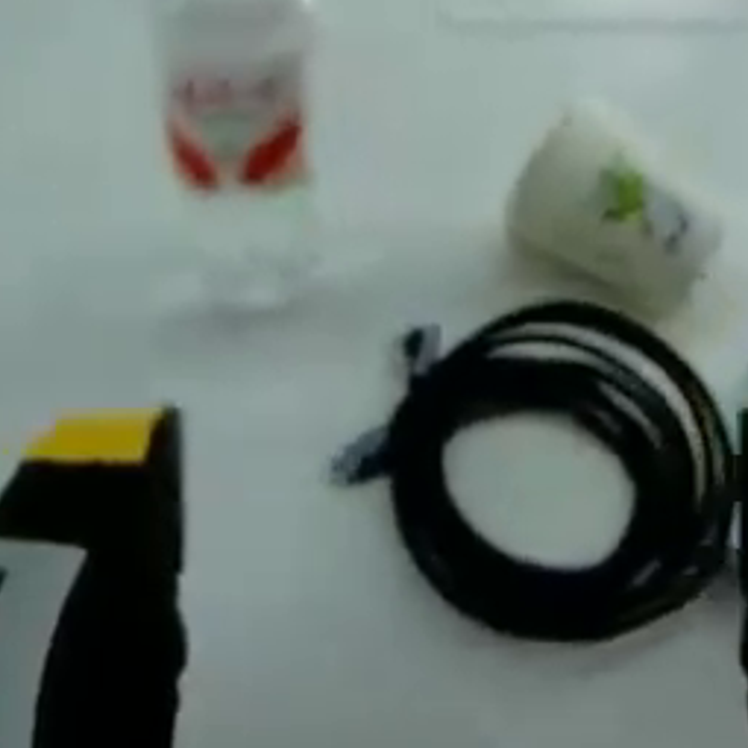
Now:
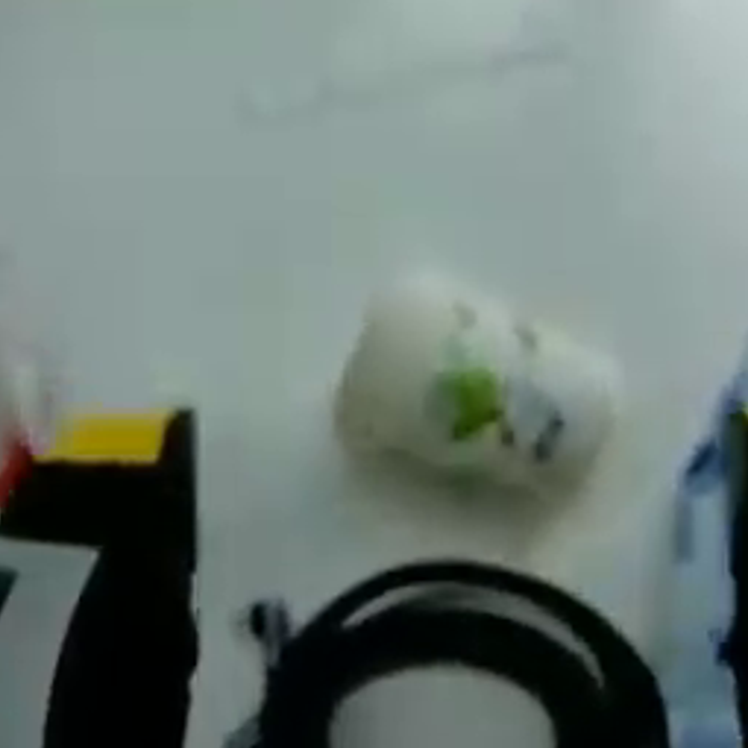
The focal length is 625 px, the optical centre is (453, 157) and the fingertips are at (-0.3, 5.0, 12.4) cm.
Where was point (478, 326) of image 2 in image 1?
[636, 147]
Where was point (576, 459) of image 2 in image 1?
[696, 254]
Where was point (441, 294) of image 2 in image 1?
[608, 126]
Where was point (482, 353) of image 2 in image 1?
[636, 162]
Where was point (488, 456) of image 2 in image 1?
[629, 239]
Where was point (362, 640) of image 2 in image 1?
[494, 376]
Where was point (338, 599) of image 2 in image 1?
[485, 330]
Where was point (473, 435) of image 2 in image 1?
[620, 220]
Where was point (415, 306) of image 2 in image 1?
[591, 124]
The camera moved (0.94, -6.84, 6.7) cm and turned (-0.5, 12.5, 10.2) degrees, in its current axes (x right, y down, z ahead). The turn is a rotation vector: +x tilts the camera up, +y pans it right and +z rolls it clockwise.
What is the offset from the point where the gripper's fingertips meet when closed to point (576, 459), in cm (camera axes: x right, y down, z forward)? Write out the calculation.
Match in image 1: (696, 254)
Lens distortion: too large to triangulate
Depth ~ 17.1 cm
Right of the camera ~ 3.7 cm
Down from the camera ~ 9.1 cm
From the fingertips = (right, down, depth) - fingertips = (3.7, 9.1, 17.1) - (-0.3, 5.0, 12.4) = (4.0, 4.1, 4.7) cm
Would closing now pinch that exact spot? no
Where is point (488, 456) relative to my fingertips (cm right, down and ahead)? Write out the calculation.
Match in image 1: (629, 239)
Lens distortion: too large to triangulate
Depth ~ 17.4 cm
Right of the camera ~ 1.0 cm
Down from the camera ~ 9.0 cm
From the fingertips = (right, down, depth) - fingertips = (1.0, 9.0, 17.4) - (-0.3, 5.0, 12.4) = (1.3, 4.0, 5.0) cm
Would closing now pinch that exact spot? no
